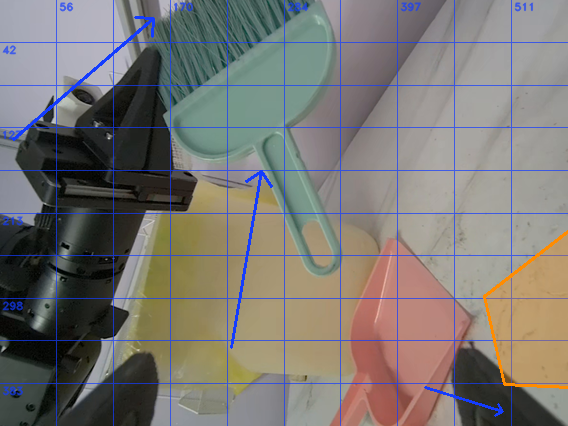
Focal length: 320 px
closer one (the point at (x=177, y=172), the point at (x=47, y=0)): The point at (x=177, y=172).
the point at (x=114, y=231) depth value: 24 centimeters.
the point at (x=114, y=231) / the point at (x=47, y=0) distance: 44 centimeters.
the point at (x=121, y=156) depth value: 21 centimeters.
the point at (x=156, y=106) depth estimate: 22 centimeters.
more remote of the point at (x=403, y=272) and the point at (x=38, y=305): The point at (x=403, y=272).
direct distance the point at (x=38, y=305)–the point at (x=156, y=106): 16 centimeters.
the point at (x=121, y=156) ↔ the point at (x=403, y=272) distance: 29 centimeters.
